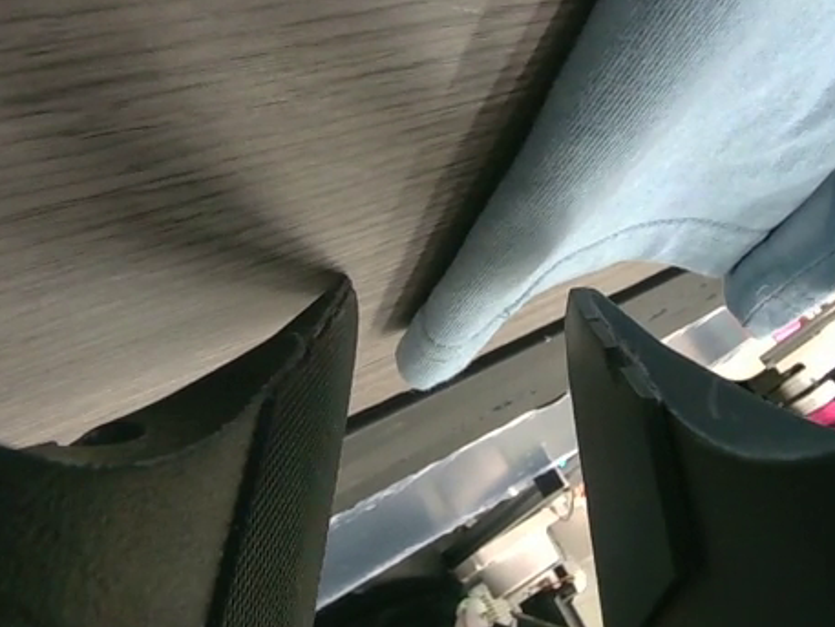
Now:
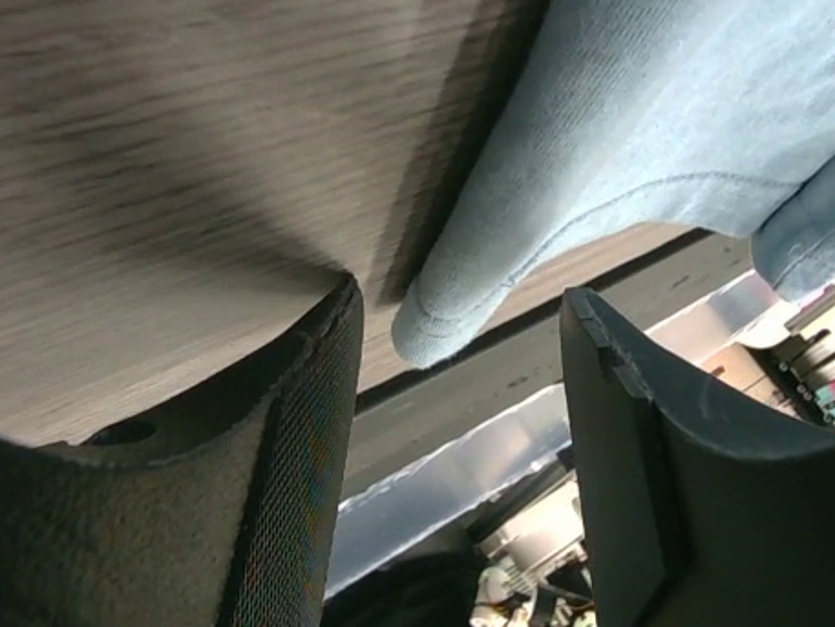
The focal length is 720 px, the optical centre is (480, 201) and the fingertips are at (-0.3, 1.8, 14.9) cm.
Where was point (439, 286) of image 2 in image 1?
[444, 315]
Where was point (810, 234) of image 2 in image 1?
[776, 277]
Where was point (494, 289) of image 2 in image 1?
[491, 320]
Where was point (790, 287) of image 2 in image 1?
[757, 325]
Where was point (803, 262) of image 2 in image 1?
[769, 302]
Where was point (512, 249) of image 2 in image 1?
[510, 285]
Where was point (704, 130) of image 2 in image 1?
[682, 182]
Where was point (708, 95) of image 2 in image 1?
[686, 153]
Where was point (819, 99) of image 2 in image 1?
[784, 158]
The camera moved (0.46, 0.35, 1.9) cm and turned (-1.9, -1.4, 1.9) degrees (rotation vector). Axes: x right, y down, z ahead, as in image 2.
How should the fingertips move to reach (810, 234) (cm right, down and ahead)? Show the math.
Same point in image 1: (776, 277)
Lens distortion: small, but the shift is too small to rely on once the turn is undone
Depth by eye: about 20.7 cm
Right of the camera = (x - centre x) * depth / focal length = (810 - 480) * 20.7 / 720 = 9.5 cm
Down from the camera = (y - centre y) * depth / focal length = (234 - 201) * 20.7 / 720 = 0.9 cm
From the fingertips = (right, down, depth) - fingertips = (9.5, 0.9, 20.7) - (-0.3, 1.8, 14.9) = (9.8, -0.9, 5.8) cm
If I closed now, would that point be between the fingertips? no
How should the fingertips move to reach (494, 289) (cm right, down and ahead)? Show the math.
Same point in image 1: (491, 320)
Lens distortion: small
With the camera's turn undone = (491, 320) rotated by (1.9, 1.4, -1.9) degrees = (512, 295)
Disparity in x = 512 - 494 = 18 px
Pixels from centre = 512 - 480 = 32 px
Depth = (focal length * move right - pixels from centre * move ahead) / disparity = (720 * 0.46 - 32 * 1.9) / 18 = (331.2 - 60.8) / 18 = 270.4 / 18 = 15.0 cm
Right of the camera = (x - centre x) * depth / focal length = (494 - 480) * 15.0 / 720 = 0.3 cm
Down from the camera = (y - centre y) * depth / focal length = (289 - 201) * 15.0 / 720 = 1.8 cm
From the fingertips = (right, down, depth) - fingertips = (0.3, 1.8, 15.0) - (-0.3, 1.8, 14.9) = (0.6, 0.0, 0.1) cm
If I closed now, would that point be between the fingertips? yes
